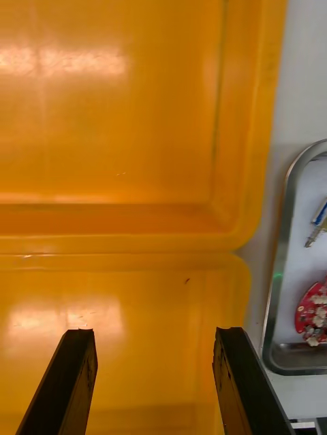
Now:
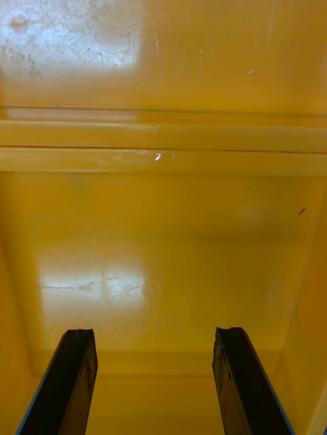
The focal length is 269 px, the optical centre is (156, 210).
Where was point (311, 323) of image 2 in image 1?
[205, 378]
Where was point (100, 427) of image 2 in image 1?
out of view
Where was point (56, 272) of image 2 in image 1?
out of view
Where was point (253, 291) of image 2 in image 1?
[154, 350]
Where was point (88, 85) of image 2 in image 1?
out of view
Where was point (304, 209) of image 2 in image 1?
[189, 278]
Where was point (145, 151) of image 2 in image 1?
[11, 255]
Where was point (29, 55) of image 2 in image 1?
out of view
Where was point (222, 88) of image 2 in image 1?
[98, 187]
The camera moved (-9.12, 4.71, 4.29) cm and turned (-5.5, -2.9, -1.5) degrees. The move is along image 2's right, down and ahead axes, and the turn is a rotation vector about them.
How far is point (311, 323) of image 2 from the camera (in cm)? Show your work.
In image 1: (205, 378)
Lens distortion: small
Without the rotation = (205, 378) rotated by (5.5, 2.9, 1.5) degrees = (212, 347)
Shift in x = 212 - 311 = -99 px
Pixels from centre = 212 - 156 = 56 px
Depth = (focal length * move right - pixels from centre * move ahead) / shift = (269 * (-9.12) - 56 * 4.29) / (-99) = (-2453.28 - 240.24) / (-99) = -2693.52 / (-99) = 27.2 cm
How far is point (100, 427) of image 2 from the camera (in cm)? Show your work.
In image 1: out of view, so can't triangulate
Depth by eye ~ 29.1 cm
